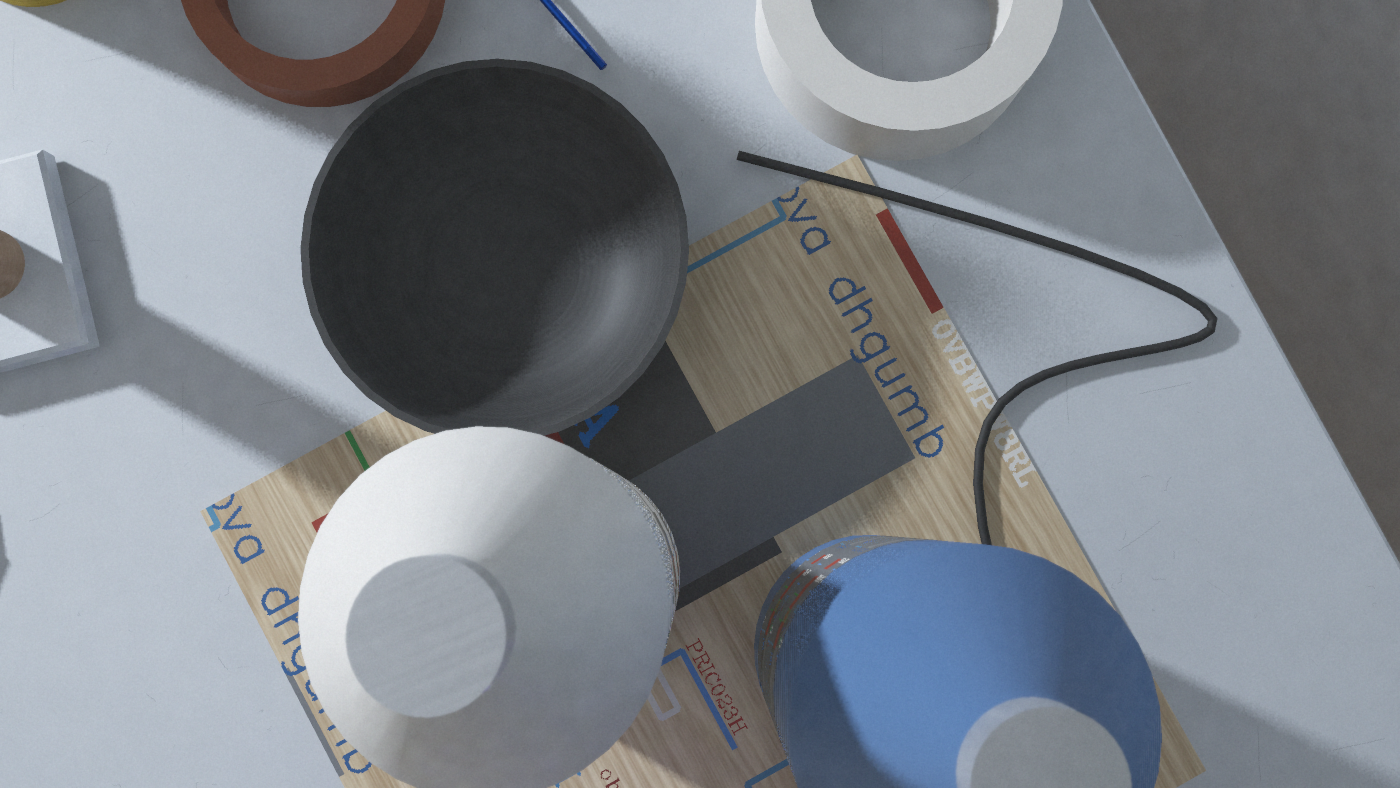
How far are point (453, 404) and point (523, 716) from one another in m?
0.268

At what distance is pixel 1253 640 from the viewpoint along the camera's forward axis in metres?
0.599

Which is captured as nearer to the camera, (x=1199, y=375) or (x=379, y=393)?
(x=379, y=393)

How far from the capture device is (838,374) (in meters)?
0.606

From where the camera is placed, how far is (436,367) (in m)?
0.595

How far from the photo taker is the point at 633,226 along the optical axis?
0.597m

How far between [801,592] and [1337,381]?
0.666 meters

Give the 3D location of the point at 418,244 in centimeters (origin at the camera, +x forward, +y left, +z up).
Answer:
(60.5, 11.0, 5.8)

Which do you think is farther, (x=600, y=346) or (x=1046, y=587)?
(x=600, y=346)

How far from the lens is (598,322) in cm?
60.1

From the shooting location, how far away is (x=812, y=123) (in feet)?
1.977

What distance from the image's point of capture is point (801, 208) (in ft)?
2.006

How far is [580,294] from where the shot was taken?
0.604 m

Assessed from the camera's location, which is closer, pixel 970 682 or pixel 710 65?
pixel 970 682

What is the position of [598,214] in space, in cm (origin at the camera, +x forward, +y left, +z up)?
(60.5, 4.0, 7.0)

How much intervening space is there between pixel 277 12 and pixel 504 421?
0.193m

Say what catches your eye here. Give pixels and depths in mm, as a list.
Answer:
- bowl (494, 249): 606 mm

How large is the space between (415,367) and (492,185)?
78 millimetres
